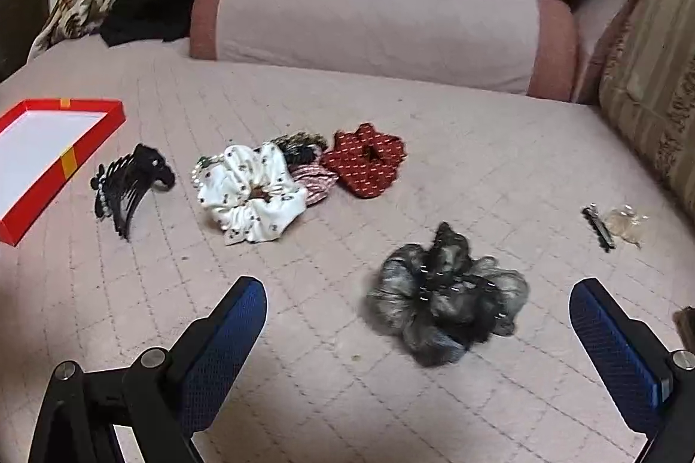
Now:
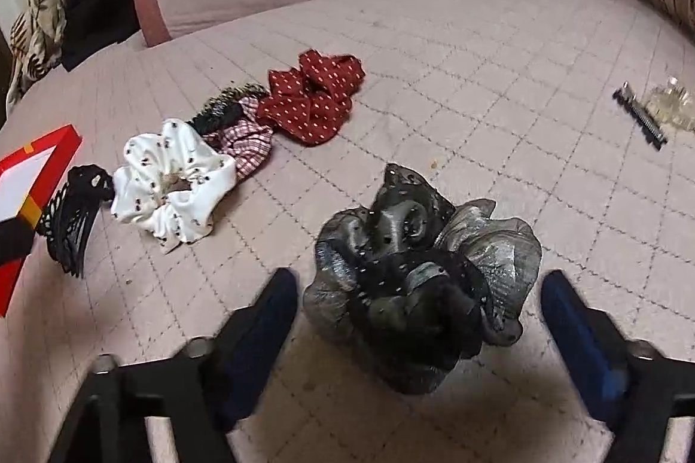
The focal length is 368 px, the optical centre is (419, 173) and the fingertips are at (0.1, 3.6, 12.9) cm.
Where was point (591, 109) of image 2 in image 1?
[565, 218]
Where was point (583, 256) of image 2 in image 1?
[547, 306]
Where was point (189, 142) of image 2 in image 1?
[281, 165]
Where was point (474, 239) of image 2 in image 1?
[492, 275]
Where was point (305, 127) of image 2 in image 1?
[361, 182]
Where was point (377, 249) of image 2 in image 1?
[436, 269]
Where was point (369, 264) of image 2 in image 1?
[433, 275]
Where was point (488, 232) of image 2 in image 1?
[502, 272]
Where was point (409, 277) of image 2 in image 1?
[454, 288]
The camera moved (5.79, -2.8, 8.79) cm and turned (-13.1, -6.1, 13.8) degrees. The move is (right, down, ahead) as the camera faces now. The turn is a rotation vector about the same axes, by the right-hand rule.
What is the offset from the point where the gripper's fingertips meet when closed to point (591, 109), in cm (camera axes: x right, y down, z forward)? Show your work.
In image 1: (565, 218)
Lens distortion: too large to triangulate
Depth by eye ≈ 24.9 cm
Right of the camera ≈ 12.8 cm
Down from the camera ≈ -4.7 cm
Offset = (right, down, depth) − fingertips = (12.8, -4.7, 24.9) − (0.1, 3.6, 12.9) = (12.7, -8.3, 12.0) cm
Between the fingers? no
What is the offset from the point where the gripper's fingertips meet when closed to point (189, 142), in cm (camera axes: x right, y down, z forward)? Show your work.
In image 1: (281, 165)
Lens distortion: too large to triangulate
Depth by eye ≈ 19.7 cm
Right of the camera ≈ -14.3 cm
Down from the camera ≈ -1.9 cm
Offset = (right, down, depth) − fingertips = (-14.3, -1.9, 19.7) − (0.1, 3.6, 12.9) = (-14.4, -5.5, 6.8) cm
Between the fingers? no
